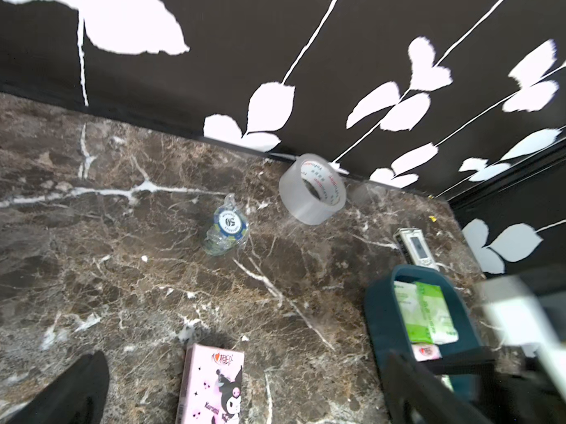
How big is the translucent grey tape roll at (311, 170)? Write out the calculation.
Actual span ≈ 9.2 cm
Opposite edges: (292, 164), (331, 215)
Span in pixels = sqrt((331 - 292)^2 + (215 - 164)^2) = 64 px
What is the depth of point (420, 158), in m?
0.591
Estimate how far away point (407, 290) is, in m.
0.381
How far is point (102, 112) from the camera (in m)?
0.361
